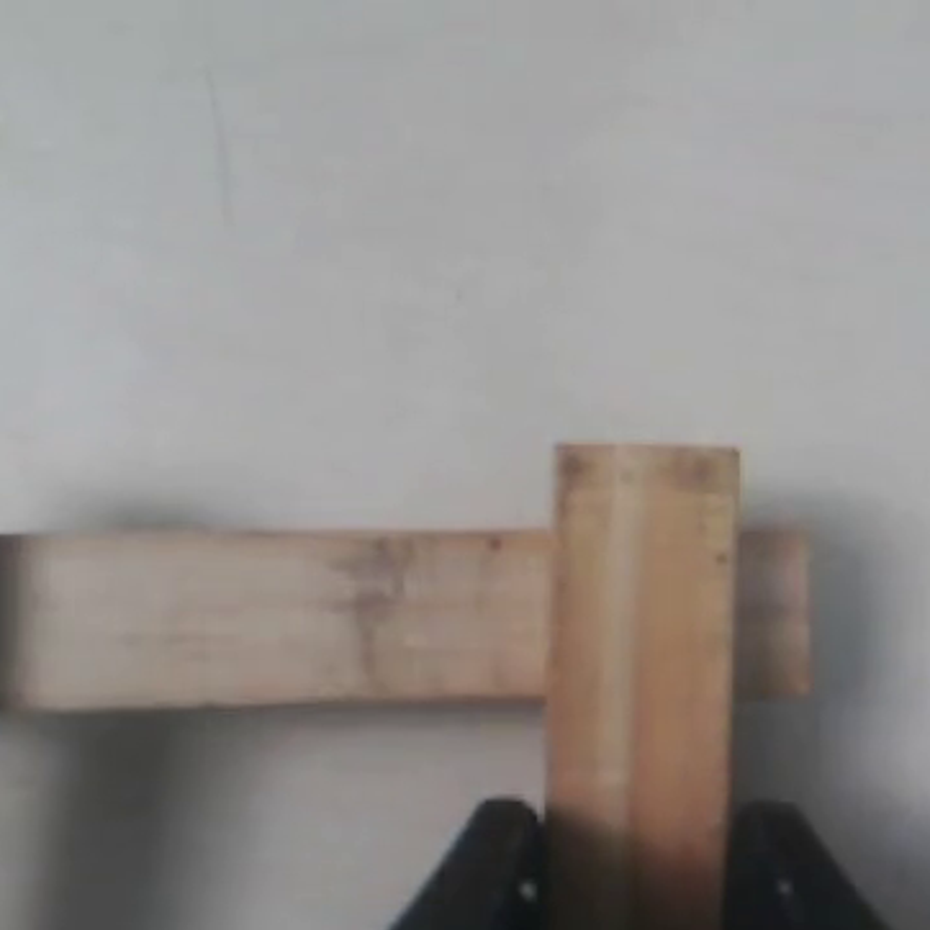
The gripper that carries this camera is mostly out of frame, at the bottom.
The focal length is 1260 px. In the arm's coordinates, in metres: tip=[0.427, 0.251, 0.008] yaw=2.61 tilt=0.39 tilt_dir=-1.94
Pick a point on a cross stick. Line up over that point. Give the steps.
Cross stick: at (268, 620)
Where the gripper would land: (651, 850)
Offset right in the picture ≈ -0.035 m
Offset up in the picture ≈ 0.026 m
Picture right, in the arm's axes = (cos(yaw), sin(yaw)) = (cos(2.61), sin(2.61)) = (-0.862, 0.507)
Picture up, in the arm's axes = (-sin(yaw), cos(yaw)) = (-0.507, -0.862)
Move = offset right × picture right + offset up × picture up = -0.035 × (-0.862, 0.507) + 0.026 × (-0.507, -0.862) = (0.017, -0.040) m
Target = tip + move = (0.427, 0.251) + (0.017, -0.040) = (0.444, 0.211) m
Length of the move = √(0.017² + (-0.040)²) = 0.043 m
Already lined up (within 0.02 m)? 0.043 ≥ 0.02, so no
